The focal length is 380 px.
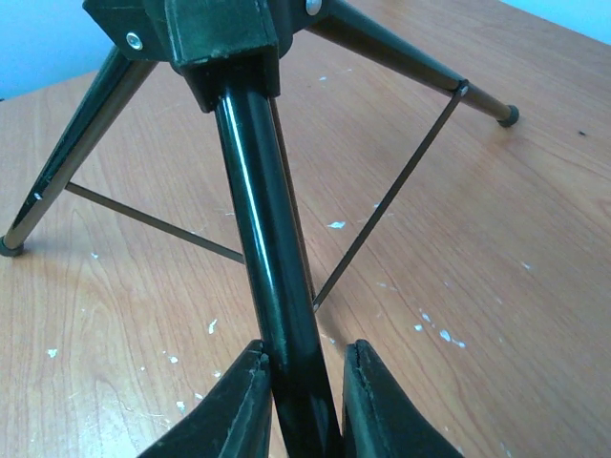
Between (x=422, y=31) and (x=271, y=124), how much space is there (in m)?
0.483

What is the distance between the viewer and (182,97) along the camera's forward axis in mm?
444

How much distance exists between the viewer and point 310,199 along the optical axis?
1.040 ft

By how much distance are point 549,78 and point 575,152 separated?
4.52 inches

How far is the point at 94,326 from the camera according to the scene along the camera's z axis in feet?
0.874

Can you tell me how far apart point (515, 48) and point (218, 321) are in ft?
1.437

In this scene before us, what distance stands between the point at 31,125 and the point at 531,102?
56.0 centimetres

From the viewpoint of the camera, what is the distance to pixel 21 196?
36.8 cm

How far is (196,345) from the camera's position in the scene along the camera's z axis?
0.248 meters

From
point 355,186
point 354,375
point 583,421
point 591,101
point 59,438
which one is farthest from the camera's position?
point 591,101

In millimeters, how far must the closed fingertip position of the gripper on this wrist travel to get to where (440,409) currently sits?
151

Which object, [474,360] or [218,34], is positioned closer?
[218,34]

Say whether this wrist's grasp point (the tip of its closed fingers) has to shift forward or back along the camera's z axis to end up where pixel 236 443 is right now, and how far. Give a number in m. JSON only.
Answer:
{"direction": "back", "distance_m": 0.042}

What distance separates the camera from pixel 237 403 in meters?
0.063

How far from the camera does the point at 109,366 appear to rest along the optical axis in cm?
24.6

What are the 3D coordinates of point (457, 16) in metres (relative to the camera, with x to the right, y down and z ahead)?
(0.202, -0.279, 0.489)

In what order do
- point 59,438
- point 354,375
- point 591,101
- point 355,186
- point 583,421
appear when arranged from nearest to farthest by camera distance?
point 354,375 < point 583,421 < point 59,438 < point 355,186 < point 591,101

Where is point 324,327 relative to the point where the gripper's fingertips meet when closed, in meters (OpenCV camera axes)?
(0.011, 0.033, 0.149)

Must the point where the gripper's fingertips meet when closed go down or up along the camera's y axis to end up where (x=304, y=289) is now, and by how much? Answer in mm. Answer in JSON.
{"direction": "up", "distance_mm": 19}

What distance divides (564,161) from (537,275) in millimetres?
122

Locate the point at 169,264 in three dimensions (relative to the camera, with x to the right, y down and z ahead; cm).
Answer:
(-10.7, 2.9, 29.3)

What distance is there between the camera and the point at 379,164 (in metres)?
0.333

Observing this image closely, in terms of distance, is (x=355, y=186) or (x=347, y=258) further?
(x=355, y=186)

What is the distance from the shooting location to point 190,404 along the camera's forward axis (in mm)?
225

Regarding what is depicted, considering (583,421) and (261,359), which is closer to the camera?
(261,359)

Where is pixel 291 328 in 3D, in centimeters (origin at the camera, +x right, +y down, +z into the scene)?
(-0.3, 2.2, 8.0)

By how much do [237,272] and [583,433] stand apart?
0.227 m
